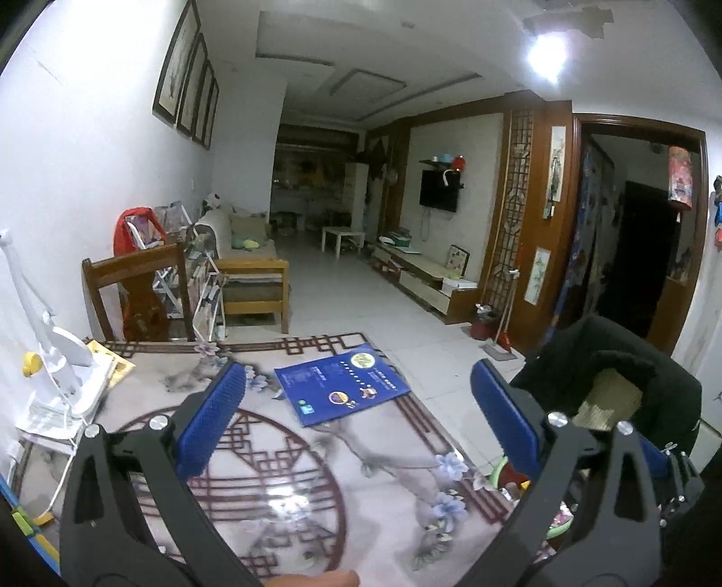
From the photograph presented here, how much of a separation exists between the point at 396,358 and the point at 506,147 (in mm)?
2202

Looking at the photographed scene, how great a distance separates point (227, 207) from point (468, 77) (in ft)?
10.221

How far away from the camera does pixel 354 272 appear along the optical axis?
12.764 feet

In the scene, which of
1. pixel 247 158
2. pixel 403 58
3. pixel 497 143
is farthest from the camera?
pixel 247 158

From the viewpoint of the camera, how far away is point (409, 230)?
12.856 feet

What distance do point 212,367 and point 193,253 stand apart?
1.133 metres

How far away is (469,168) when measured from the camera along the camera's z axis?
9.028 ft

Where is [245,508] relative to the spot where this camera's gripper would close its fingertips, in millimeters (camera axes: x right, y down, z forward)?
(-161, 284, 142)

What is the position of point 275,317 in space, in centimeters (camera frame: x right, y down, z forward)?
(-73.0, 29.5, 233.0)

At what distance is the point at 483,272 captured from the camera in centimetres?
259.0

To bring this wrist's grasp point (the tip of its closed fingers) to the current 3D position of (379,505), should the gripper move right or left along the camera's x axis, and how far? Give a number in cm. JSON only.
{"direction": "right", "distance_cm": 3.0}

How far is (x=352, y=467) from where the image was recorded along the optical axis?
0.382 meters

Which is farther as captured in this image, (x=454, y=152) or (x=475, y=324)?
(x=454, y=152)

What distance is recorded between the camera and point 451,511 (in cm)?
29.7

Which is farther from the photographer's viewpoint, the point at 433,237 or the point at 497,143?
the point at 433,237

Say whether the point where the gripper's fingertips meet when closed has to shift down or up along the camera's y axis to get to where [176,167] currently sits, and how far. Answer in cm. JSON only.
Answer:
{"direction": "up", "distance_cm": 82.6}

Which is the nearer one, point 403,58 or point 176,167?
point 176,167

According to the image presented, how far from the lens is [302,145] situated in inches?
189.84

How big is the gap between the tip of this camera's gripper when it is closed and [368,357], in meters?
0.562

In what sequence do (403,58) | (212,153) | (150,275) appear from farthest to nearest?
(212,153) → (403,58) → (150,275)

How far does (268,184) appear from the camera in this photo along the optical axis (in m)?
3.335

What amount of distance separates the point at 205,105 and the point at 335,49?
50.95 inches

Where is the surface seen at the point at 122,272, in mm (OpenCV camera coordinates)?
(-777, -35, 664)

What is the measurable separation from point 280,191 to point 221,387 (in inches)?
226.02

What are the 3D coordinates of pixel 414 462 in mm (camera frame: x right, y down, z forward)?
(94, 304, 397)

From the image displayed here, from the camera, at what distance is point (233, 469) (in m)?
0.333

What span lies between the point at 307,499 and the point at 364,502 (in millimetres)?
84
